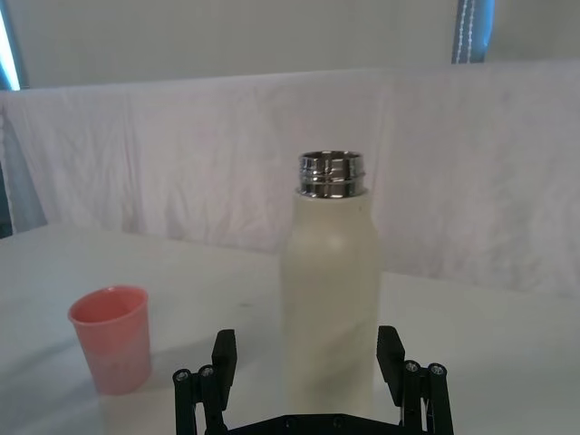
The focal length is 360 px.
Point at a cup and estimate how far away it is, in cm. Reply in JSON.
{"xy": [113, 338], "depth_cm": 30.8}
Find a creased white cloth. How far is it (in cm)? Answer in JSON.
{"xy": [182, 153], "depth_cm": 72.4}
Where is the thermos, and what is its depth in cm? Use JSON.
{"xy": [329, 294], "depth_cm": 20.7}
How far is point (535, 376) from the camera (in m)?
0.34
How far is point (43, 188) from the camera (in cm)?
91.5
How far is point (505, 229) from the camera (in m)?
0.54
